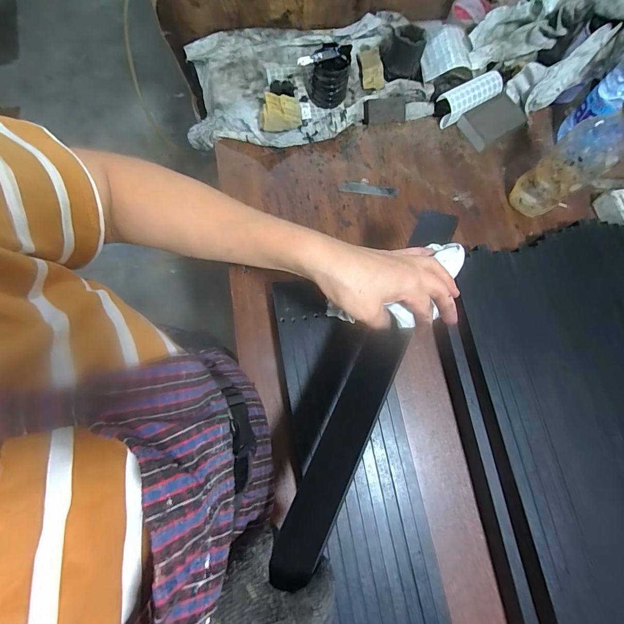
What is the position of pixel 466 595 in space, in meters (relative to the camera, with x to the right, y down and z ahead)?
(0.195, 0.357, 0.431)

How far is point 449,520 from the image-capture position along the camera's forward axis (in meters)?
0.452

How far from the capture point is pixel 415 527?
0.410 m

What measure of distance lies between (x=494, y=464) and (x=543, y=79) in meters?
0.596

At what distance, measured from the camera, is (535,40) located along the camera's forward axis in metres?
0.594

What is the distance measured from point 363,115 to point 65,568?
669mm

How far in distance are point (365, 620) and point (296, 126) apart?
68.7 centimetres

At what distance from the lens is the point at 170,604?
5.69 inches

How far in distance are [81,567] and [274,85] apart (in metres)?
0.710

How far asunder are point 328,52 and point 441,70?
0.196 m

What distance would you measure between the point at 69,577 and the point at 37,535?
25mm

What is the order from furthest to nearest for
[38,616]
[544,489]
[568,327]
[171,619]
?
[568,327] > [544,489] > [171,619] > [38,616]

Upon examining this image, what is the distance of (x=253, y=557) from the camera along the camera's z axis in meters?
0.291

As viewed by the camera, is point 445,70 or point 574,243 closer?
point 574,243

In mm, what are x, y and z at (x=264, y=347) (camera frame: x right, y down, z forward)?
(-67, 50, 484)

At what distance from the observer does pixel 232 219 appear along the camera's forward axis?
299 mm

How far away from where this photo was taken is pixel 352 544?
39.9 centimetres

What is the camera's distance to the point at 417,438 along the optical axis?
479 millimetres

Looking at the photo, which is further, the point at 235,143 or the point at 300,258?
the point at 235,143

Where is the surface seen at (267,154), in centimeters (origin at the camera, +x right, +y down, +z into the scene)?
(-7.5, -26.4, 57.5)

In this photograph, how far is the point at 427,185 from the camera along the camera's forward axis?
57.8cm

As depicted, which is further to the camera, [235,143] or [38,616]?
[235,143]

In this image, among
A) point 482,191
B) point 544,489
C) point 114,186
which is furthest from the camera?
point 482,191
